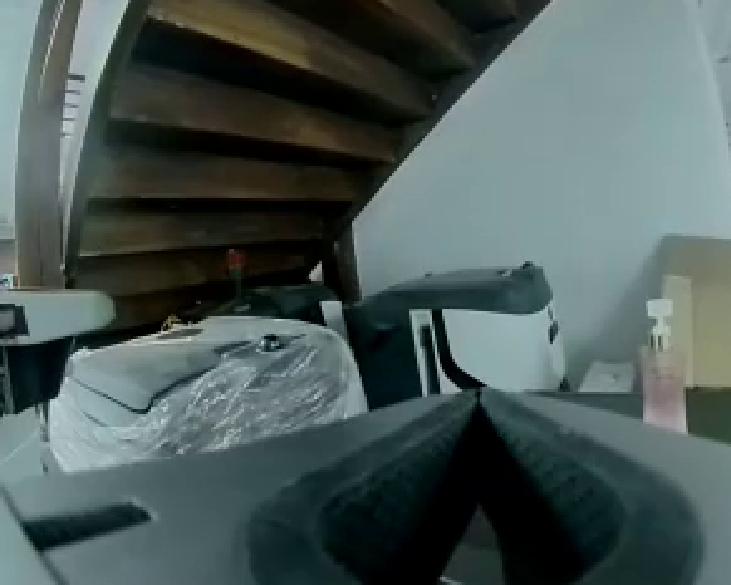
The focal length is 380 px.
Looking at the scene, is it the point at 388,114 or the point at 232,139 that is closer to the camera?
the point at 232,139

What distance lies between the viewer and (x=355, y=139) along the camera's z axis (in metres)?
1.449

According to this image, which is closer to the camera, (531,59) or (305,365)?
(305,365)

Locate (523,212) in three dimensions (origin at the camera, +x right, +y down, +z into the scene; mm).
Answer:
(628, -314, 1399)

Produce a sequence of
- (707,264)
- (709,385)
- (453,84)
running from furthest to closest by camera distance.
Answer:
(453,84) > (707,264) > (709,385)

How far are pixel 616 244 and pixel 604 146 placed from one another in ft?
1.277

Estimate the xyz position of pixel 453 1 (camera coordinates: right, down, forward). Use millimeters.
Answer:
(254, -1016, 1054)

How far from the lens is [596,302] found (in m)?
1.306

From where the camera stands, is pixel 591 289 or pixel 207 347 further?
pixel 591 289

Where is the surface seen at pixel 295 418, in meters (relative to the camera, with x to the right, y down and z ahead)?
(-0.124, 0.216, 0.679)

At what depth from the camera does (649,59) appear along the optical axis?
946 millimetres

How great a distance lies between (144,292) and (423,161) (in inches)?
50.69

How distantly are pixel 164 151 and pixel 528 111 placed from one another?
1316 millimetres

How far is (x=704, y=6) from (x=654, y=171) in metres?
1.338

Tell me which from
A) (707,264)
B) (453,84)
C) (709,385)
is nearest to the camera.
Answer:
(709,385)

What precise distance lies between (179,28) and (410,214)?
1224 mm

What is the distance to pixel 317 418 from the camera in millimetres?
721

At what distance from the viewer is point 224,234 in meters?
1.550

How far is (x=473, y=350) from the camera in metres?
1.092

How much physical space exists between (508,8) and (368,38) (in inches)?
22.13

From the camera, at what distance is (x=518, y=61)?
1.230 meters

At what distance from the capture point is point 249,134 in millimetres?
1122

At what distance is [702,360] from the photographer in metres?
0.602
